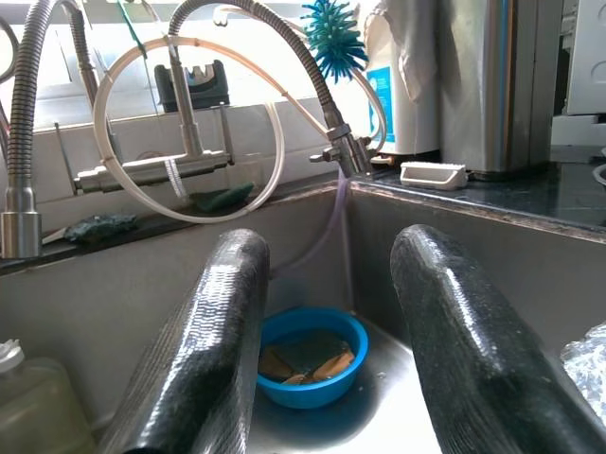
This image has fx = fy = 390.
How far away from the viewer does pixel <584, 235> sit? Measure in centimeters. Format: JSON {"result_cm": 29.5}
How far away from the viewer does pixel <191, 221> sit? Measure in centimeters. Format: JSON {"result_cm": 45.4}
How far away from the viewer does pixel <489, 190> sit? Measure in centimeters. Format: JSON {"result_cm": 41.7}
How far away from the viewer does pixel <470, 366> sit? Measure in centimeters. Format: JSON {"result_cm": 5.9}
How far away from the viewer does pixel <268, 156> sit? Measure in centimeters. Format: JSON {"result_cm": 54.8}
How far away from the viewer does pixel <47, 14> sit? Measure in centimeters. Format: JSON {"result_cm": 30.4}
